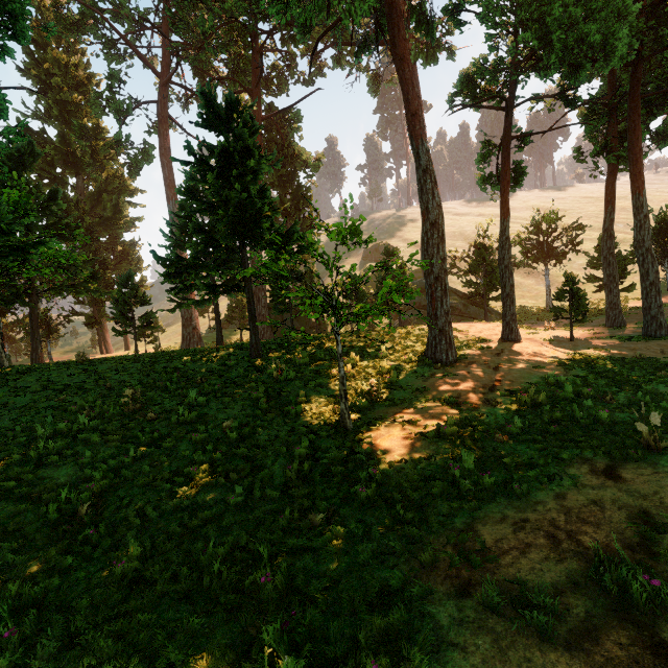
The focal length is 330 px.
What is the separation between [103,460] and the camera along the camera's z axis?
7738 mm

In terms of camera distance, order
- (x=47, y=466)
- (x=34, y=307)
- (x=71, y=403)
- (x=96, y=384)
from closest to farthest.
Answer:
(x=47, y=466) < (x=71, y=403) < (x=96, y=384) < (x=34, y=307)

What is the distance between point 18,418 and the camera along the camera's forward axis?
1089 centimetres

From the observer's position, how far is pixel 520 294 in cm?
3803

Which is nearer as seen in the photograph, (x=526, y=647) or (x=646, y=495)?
(x=526, y=647)

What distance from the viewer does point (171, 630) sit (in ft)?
12.7

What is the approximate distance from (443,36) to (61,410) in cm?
3355

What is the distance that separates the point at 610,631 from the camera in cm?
312

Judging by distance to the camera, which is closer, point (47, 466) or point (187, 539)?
point (187, 539)

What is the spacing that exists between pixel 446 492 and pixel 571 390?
6089 mm

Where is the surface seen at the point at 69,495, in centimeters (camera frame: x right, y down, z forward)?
(-520, 317, 656)

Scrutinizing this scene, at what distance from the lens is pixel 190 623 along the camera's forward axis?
3859 mm

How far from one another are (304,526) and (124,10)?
154 feet

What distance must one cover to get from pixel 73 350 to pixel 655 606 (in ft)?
257

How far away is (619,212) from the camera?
189 ft

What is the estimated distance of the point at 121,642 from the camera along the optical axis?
371 centimetres

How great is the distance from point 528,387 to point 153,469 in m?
10.7

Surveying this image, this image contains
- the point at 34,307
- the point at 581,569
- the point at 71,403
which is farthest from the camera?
the point at 34,307

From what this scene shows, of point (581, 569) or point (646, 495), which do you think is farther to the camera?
point (646, 495)

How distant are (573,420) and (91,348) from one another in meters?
74.2

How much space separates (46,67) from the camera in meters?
35.0

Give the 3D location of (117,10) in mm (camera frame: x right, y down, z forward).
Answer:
(-20355, -30361, 31391)

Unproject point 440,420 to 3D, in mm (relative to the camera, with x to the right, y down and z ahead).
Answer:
(2813, 2264, 8781)
